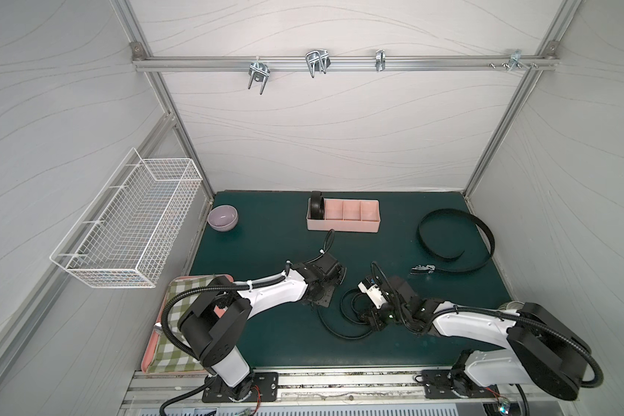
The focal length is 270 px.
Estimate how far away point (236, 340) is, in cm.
47.3
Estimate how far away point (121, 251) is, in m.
0.67
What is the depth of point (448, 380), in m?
0.76
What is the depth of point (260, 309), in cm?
52.2
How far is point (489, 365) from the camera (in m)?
0.58
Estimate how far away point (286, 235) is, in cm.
110.5
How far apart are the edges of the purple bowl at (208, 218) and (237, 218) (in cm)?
12.3
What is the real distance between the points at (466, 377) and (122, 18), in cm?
127.7
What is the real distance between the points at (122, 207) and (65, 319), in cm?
27.2
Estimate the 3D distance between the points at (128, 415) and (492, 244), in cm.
127.8
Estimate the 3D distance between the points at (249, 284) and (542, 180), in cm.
92.7
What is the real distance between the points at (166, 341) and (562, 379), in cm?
95.2
